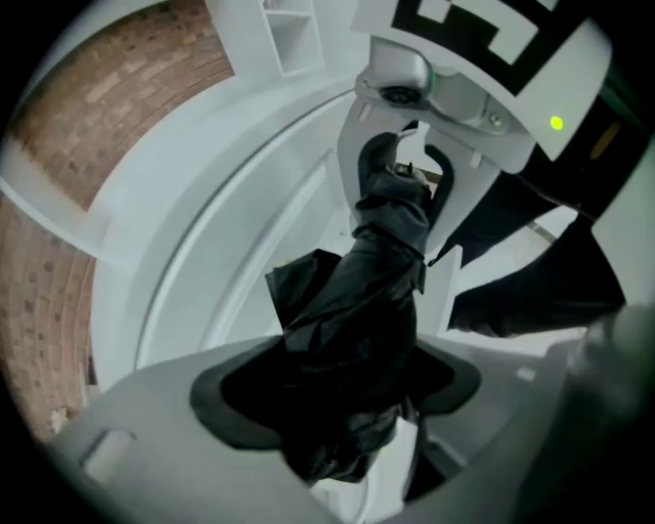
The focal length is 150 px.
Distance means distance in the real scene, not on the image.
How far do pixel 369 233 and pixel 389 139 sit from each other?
2.66 inches

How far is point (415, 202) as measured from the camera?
0.099 meters

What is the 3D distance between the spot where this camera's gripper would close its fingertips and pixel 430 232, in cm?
9.9

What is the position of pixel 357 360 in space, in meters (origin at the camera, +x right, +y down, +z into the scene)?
(0.013, 0.056, 0.077)

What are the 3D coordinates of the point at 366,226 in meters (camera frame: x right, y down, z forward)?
(0.026, -0.027, 0.118)

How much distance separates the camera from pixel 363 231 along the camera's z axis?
120 millimetres

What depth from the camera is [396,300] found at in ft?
0.339

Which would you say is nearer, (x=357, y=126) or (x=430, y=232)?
(x=357, y=126)

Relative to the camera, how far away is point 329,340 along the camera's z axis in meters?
0.086

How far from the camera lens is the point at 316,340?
0.289ft

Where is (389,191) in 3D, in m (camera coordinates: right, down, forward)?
(0.038, -0.048, 0.099)

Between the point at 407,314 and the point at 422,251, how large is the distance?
0.171 feet

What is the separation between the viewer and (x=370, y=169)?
0.345ft

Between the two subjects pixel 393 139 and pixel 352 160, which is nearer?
pixel 393 139

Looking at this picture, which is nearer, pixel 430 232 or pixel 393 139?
pixel 393 139

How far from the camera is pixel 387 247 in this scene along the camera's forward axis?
0.376 feet

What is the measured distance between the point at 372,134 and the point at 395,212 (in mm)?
53

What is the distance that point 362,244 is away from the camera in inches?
4.68

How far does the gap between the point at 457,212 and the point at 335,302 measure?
0.104 m

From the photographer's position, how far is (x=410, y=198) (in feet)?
0.324

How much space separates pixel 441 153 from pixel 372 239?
0.075 m

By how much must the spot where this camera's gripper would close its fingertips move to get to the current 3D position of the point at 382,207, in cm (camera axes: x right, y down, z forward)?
(2.6, -9.2, -0.6)

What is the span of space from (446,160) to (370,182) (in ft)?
0.177
